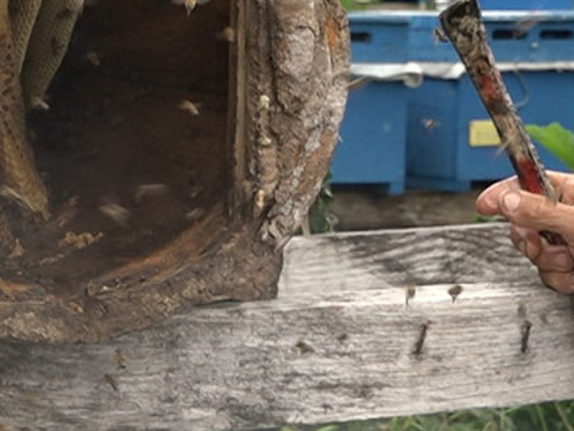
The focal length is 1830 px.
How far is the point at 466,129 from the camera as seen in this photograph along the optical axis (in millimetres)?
7048

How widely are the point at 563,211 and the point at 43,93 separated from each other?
83cm

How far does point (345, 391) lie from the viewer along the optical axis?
9.28 ft

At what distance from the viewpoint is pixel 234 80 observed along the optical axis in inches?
102

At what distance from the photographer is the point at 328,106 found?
8.40 ft

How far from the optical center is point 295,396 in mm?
2783

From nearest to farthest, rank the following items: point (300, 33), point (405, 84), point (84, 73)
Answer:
point (300, 33)
point (84, 73)
point (405, 84)

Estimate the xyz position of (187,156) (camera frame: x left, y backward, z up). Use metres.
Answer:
(0.15, -2.77, 0.09)

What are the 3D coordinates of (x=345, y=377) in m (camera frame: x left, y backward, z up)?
(-0.09, -2.82, -0.25)

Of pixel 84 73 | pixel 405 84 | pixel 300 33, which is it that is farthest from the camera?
pixel 405 84

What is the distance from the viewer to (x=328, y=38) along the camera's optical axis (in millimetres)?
2556

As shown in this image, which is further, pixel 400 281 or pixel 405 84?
pixel 405 84

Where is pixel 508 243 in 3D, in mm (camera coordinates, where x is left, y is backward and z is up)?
(-405, -3359, -52)

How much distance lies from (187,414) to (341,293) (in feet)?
1.02

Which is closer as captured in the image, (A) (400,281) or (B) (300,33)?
(B) (300,33)

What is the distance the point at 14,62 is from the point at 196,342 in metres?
0.50

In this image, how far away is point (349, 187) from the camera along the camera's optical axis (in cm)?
720

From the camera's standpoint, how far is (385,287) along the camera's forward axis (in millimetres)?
3287

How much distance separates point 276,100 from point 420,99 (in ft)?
15.3

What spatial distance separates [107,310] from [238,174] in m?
0.27

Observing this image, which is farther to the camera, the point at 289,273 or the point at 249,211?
the point at 289,273

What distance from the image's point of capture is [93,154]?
9.53ft

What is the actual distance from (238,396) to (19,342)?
0.37m
